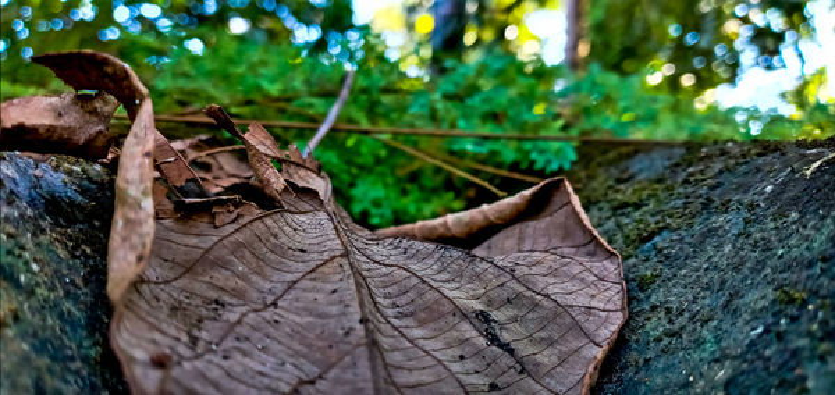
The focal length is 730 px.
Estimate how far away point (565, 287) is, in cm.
25.0
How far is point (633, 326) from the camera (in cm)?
24.4
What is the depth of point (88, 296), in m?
0.204
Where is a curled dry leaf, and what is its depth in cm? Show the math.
Position in the image: (130, 159)
Opposite edges: (102, 53), (141, 270)
Size in the image = sqrt((141 - 102)**2 + (270 - 53)**2) = 220 px
Real size ~ 6.0 cm
Distance = focal length * real size / size in the image = 730 * 6.0 / 220 = 19.9 cm
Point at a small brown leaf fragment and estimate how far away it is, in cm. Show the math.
Position in the image: (252, 152)
Opposite edges: (216, 105), (280, 200)
Size in the image = sqrt((280 - 216)**2 + (200 - 105)**2) = 115 px
Real size ~ 4.1 cm
Distance = focal length * real size / size in the image = 730 * 4.1 / 115 = 26.0 cm
